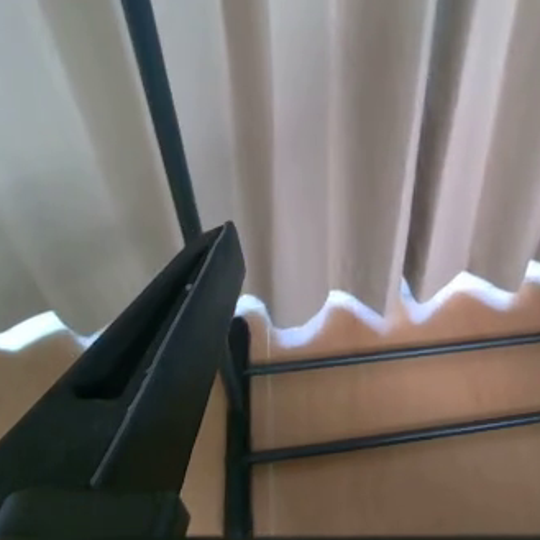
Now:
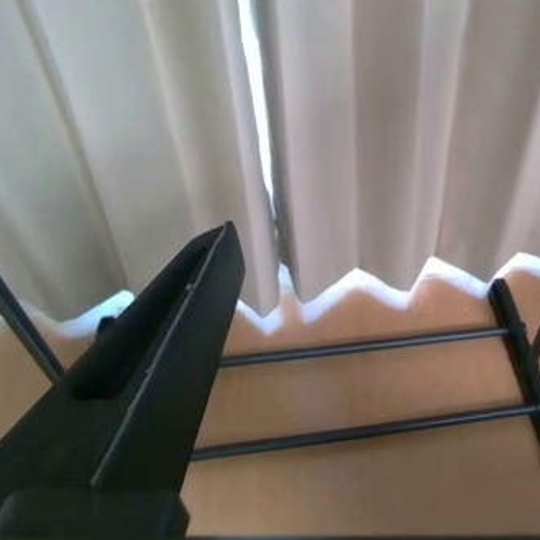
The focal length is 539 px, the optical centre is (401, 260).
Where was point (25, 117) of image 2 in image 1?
[209, 121]
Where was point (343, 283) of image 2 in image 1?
[453, 285]
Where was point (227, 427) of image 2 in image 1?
[361, 421]
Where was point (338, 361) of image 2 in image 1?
[456, 359]
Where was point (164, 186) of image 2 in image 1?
[315, 188]
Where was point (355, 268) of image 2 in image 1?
[463, 271]
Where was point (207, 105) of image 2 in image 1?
[373, 112]
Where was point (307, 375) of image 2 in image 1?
[429, 371]
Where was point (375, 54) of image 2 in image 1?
[528, 66]
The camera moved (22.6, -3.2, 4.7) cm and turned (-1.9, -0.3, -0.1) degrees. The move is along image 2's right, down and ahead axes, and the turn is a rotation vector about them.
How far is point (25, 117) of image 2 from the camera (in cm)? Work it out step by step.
In image 1: (209, 121)
Lens distortion: too large to triangulate
Estimated depth ≈ 69.1 cm
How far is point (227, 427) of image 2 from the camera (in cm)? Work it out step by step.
In image 1: (361, 421)
Lens distortion: small
Without the rotation = (361, 421) rotated by (1.9, 0.3, 0.1) degrees = (364, 402)
Disparity in x = 364 − 227 = 137 px
Pixels from centre = 364 − 401 = -37 px
Depth = (focal length × move right − pixels from centre × move ahead) ÷ disparity = (539 × 22.6 − (-37) × 4.7) ÷ 137 = (12181.4 − (-173.9)) ÷ 137 = 12355.3 ÷ 137 = 90.2 cm
